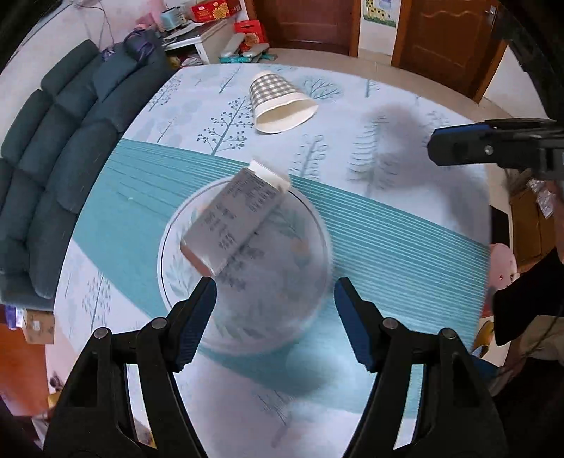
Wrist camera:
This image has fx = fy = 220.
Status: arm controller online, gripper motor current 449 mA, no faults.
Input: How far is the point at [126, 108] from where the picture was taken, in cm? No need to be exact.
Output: About 111cm.
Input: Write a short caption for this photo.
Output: Robot gripper above a plate on a dining table
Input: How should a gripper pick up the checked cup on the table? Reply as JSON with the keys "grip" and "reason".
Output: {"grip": "Close gently around the sides and stop at first firm contact", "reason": "A thin cup can be crushed by a strong squeeze"}
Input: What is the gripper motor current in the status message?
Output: 449 mA
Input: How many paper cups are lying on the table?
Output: One
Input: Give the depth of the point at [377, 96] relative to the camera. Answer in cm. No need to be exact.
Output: About 31cm.
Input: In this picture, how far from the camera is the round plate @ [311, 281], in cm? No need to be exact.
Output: About 23cm.
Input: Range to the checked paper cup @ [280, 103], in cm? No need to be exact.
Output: About 26cm.
